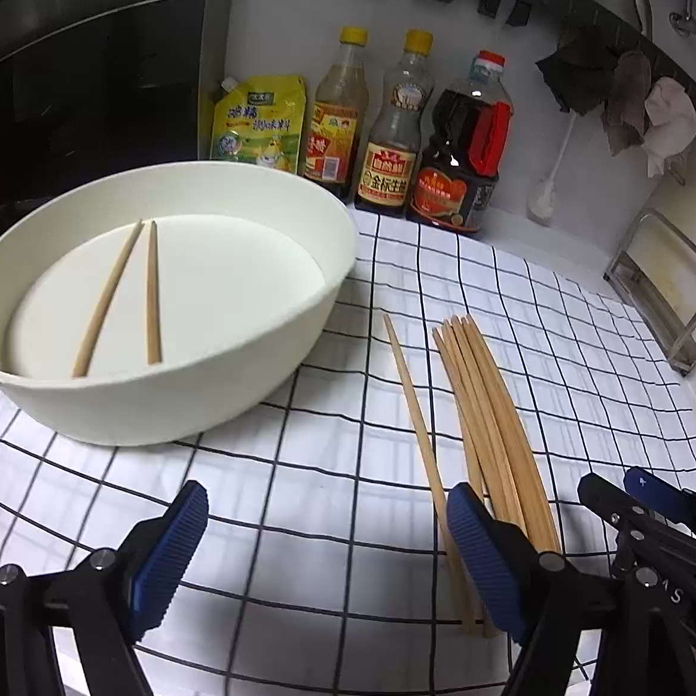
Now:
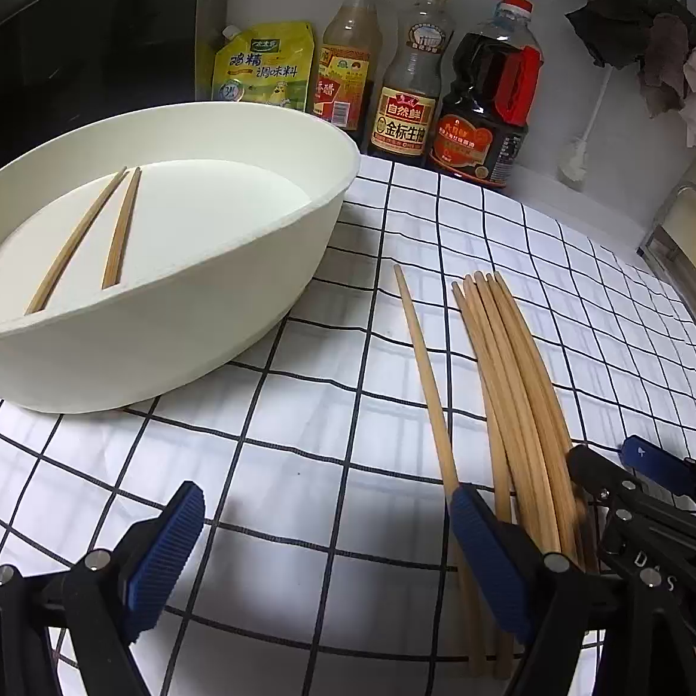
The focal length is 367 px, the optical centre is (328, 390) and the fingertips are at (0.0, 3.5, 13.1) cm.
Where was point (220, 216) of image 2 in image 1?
[237, 274]
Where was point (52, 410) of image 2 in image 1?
[108, 443]
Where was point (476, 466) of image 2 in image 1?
[456, 476]
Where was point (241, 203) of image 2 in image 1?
[255, 263]
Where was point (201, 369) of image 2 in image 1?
[238, 410]
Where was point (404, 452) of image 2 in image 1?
[400, 467]
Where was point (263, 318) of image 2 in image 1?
[289, 369]
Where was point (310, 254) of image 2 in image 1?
[323, 318]
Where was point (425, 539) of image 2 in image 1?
[420, 531]
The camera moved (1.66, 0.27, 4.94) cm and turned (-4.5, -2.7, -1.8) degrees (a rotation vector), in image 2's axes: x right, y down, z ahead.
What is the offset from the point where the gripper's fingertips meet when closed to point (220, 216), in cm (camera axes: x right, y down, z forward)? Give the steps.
Match in image 1: (237, 274)
Lens distortion: too large to triangulate
Depth ≈ 22.0 cm
Right of the camera ≈ -7.2 cm
Down from the camera ≈ -11.7 cm
From the fingertips = (right, down, depth) - fingertips = (-7.2, -11.7, 22.0) - (0.0, 3.5, 13.1) = (-7.2, -15.2, 8.9) cm
Is that point where the fingertips would close? no
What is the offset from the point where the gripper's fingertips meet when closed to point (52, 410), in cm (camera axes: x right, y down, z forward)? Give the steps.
Match in image 1: (108, 443)
Lens distortion: too large to triangulate
Depth ≈ 13.1 cm
Right of the camera ≈ -12.4 cm
Down from the camera ≈ 0.9 cm
From the fingertips = (right, down, depth) - fingertips = (-12.4, 0.9, 13.1) - (0.0, 3.5, 13.1) = (-12.4, -2.6, 0.0) cm
Is that point where the fingertips would close? no
